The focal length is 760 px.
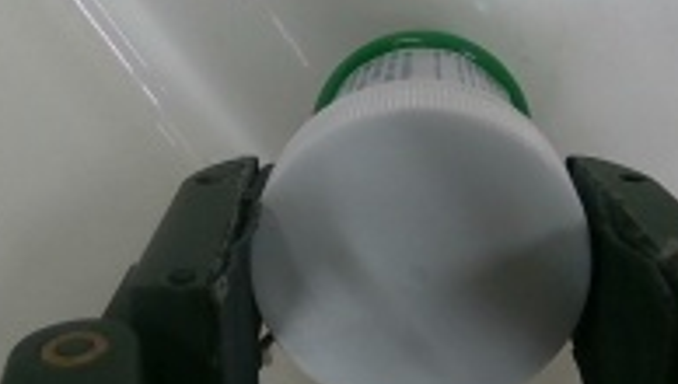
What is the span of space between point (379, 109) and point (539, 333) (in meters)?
0.030

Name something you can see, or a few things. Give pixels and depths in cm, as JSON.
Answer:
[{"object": "white-capped jar", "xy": [421, 246], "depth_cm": 7.9}]

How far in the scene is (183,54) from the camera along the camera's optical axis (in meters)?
0.159

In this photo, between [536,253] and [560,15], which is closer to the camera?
[536,253]

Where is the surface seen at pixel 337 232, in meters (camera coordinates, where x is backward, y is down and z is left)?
(-0.080, 0.004, 0.000)

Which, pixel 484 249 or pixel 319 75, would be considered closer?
pixel 484 249

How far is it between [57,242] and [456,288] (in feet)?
0.259

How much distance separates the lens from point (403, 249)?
0.079 meters

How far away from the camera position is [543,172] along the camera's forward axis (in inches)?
3.06

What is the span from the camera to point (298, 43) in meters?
0.154

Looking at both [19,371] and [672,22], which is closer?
[19,371]

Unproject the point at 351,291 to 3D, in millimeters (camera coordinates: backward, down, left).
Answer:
(-81, 10, -1)

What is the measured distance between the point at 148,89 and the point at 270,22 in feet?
0.101

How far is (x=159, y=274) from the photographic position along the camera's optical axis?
7.2 centimetres

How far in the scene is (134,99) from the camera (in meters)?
0.162

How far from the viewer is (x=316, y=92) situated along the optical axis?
15.8 centimetres

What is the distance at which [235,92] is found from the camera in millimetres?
161
